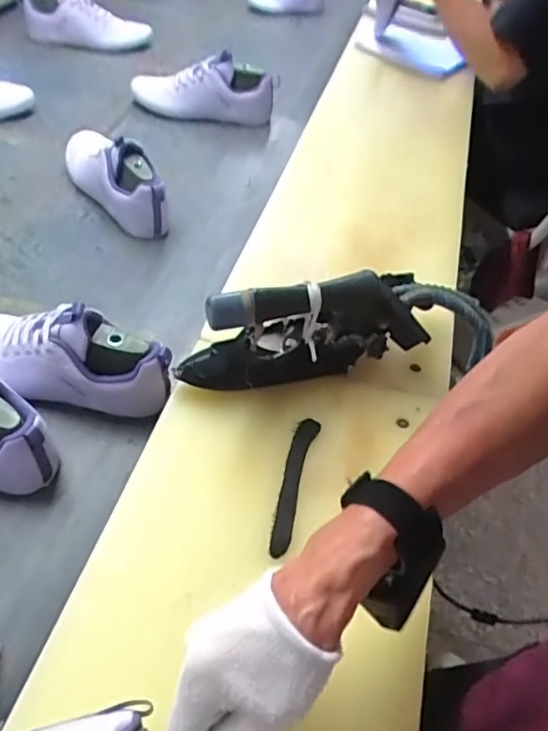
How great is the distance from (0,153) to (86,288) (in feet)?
1.31

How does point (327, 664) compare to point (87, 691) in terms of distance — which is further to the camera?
point (87, 691)

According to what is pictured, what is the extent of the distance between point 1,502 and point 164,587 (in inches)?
8.09

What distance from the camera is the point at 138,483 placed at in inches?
19.30

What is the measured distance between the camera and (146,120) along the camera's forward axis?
3.426 ft

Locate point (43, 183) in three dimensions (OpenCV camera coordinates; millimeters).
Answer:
(-361, -284, 879)

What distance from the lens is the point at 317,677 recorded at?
0.30m

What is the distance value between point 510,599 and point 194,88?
3.986 ft

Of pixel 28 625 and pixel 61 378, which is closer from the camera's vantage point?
pixel 28 625

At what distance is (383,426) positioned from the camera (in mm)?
554

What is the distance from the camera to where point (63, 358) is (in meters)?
0.56

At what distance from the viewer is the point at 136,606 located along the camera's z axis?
425mm

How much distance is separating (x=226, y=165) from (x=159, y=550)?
0.73m

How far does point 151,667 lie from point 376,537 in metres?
0.20

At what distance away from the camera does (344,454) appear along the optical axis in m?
0.53

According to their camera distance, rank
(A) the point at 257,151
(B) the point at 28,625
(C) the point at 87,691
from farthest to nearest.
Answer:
(A) the point at 257,151
(B) the point at 28,625
(C) the point at 87,691

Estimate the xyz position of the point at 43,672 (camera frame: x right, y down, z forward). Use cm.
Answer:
(-15.9, 21.2, 39.0)

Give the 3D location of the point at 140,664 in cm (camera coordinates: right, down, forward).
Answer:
(-9.4, 21.0, 39.6)

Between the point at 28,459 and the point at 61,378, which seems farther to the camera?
the point at 61,378

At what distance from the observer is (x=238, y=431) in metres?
0.52

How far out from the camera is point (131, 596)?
0.43 m

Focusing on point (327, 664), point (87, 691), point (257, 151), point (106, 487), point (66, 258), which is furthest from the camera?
point (257, 151)

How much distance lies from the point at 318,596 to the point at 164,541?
0.19 metres
